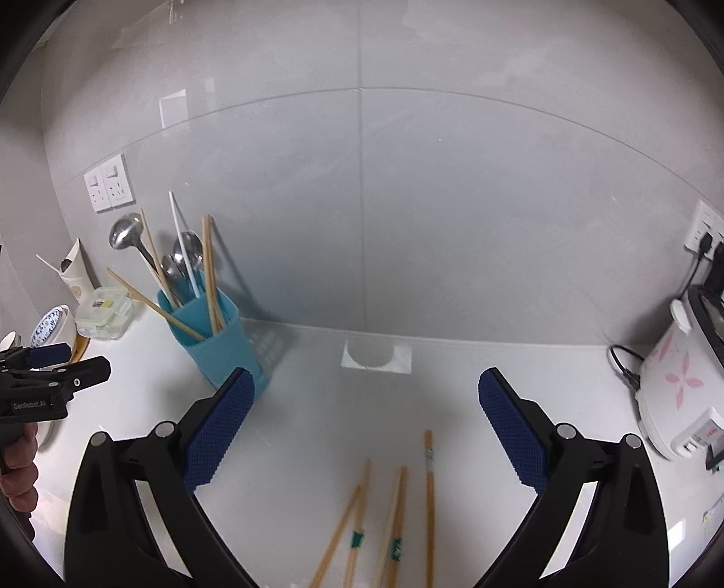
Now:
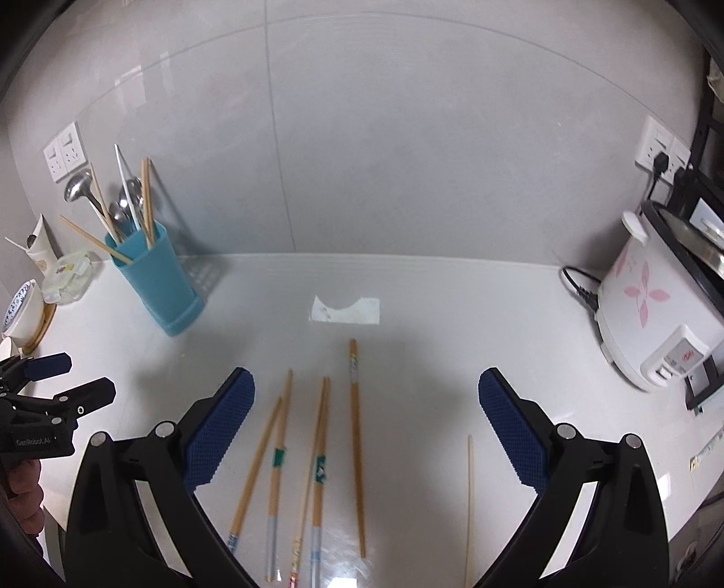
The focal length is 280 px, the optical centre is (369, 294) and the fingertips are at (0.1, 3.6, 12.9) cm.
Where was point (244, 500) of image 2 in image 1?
[318, 577]
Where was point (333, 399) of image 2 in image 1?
[410, 486]
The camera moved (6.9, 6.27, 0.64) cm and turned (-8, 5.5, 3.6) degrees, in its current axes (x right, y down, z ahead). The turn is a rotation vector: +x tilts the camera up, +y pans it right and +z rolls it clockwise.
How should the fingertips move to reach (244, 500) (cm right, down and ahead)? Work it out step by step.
Same point in image 1: (318, 577)
Lens distortion: too large to triangulate
Depth ~ 19.4 cm
Right of the camera ~ -12.0 cm
Down from the camera ~ 19.7 cm
From the fingertips = (right, down, depth) - fingertips = (-12.0, 19.7, 19.4) - (0.1, 3.6, 12.9) = (-12.1, 16.1, 6.5) cm
Would the fingertips close on that exact spot? no
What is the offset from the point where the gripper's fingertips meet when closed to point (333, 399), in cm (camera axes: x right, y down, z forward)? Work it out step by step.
Same point in image 1: (410, 486)
Lens distortion: too large to triangulate
Depth ~ 27.6 cm
Right of the camera ~ -3.7 cm
Down from the camera ~ 10.9 cm
From the fingertips = (right, down, depth) - fingertips = (-3.7, 10.9, 27.6) - (0.1, 3.6, 12.9) = (-3.8, 7.3, 14.7) cm
Would the fingertips close on that exact spot? no
